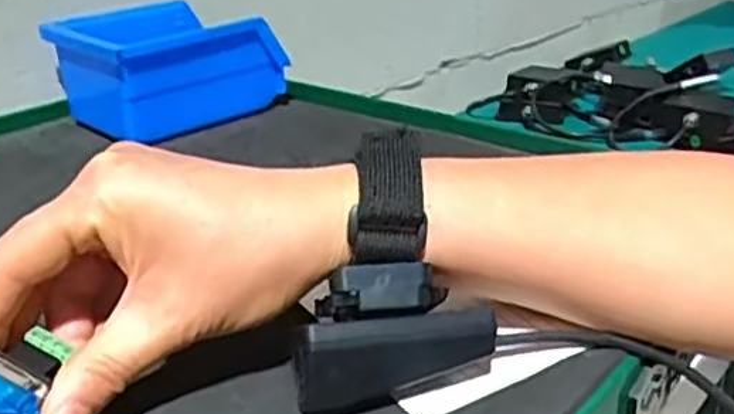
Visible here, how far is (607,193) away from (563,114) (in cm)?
71.4

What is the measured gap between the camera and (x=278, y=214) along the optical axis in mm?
284

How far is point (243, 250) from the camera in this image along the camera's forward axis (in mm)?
277

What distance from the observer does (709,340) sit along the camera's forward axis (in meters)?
0.31

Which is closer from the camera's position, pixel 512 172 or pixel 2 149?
pixel 512 172

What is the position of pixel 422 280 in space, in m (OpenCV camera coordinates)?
(0.019, 0.025, 0.283)

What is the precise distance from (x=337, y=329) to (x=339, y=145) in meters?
0.32

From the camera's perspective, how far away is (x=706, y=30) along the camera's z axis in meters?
1.45

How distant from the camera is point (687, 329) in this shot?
0.31 meters

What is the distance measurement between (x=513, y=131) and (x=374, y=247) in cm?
72.6

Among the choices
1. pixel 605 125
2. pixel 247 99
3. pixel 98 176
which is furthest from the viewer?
pixel 605 125

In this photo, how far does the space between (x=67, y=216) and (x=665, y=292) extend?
212 mm

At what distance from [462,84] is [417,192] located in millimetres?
769

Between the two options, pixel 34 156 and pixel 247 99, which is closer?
pixel 34 156

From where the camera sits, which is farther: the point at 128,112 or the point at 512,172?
the point at 128,112

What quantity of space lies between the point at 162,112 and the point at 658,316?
0.37m

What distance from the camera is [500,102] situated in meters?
1.02

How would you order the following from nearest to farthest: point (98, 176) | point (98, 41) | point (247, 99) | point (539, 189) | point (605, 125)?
point (98, 176) < point (539, 189) < point (98, 41) < point (247, 99) < point (605, 125)

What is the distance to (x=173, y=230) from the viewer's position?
271 millimetres

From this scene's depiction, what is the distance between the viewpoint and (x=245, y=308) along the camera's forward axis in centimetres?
28.1

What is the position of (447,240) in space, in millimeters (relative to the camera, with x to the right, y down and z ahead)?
(29, 12, 292)

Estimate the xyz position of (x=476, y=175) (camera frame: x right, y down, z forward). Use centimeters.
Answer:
(4.2, -1.2, 30.8)

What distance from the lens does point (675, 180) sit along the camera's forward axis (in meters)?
0.32
